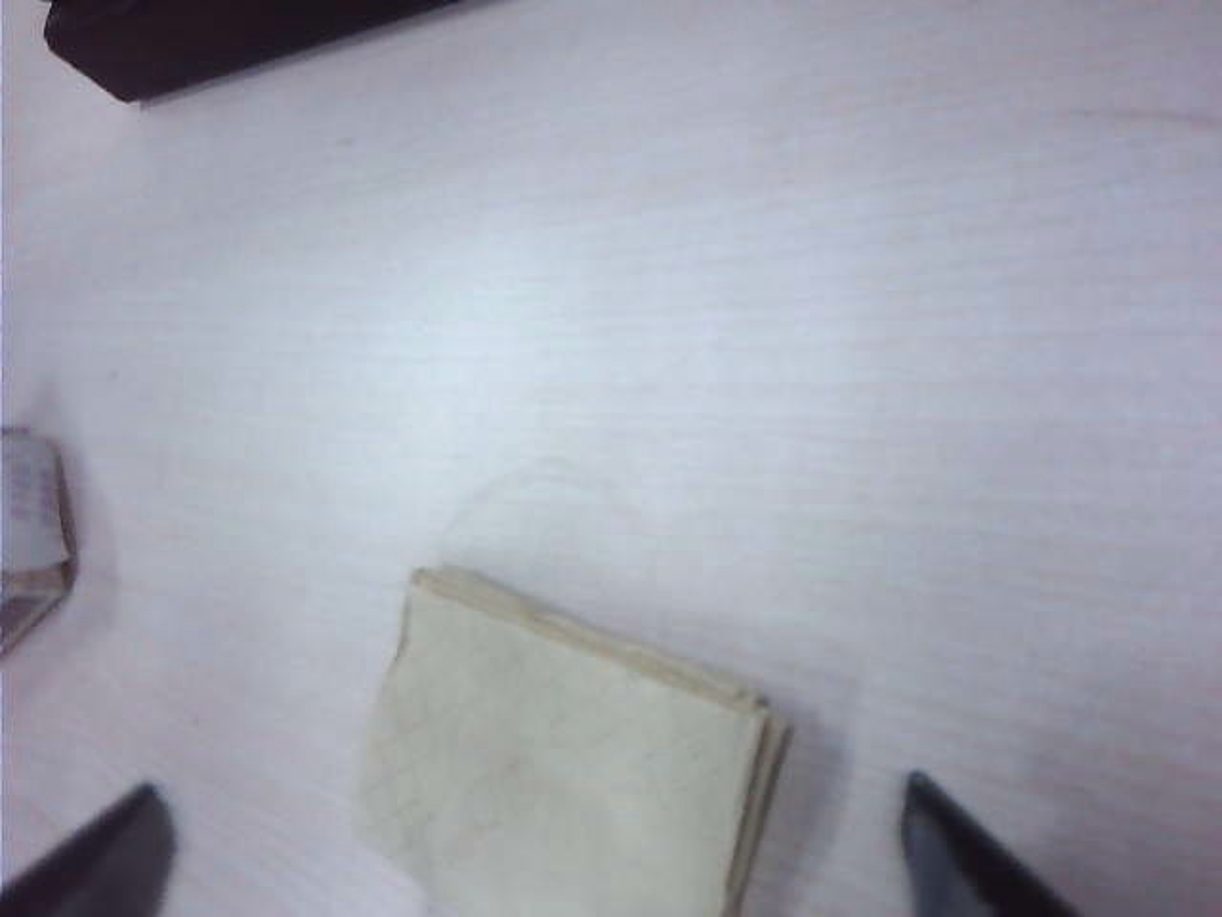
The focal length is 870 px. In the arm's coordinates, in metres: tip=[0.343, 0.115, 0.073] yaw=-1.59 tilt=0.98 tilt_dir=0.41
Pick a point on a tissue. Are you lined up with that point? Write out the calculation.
Tissue: at (575, 767)
Where the gripper would land if lowered straight down: (694, 781)
Offset right in the picture ≈ -0.021 m
Offset up in the picture ≈ 0.002 m
Picture right, in the arm's axes = (cos(yaw), sin(yaw)) = (cos(-1.59), sin(-1.59)) = (-0.019, -1.000)
Picture up, in the arm's axes = (-sin(yaw), cos(yaw)) = (1.000, -0.019)
Move = offset right × picture right + offset up × picture up = -0.021 × (-0.019, -1.000) + 0.002 × (1.000, -0.019) = (0.002, 0.021) m
Goal = tip + move = (0.343, 0.115) + (0.002, 0.021) = (0.345, 0.136) m
Length of the move = √(0.002² + 0.021²) = 0.021 m
Lined up (within 0.02 m)? 0.021 ≥ 0.02, so no
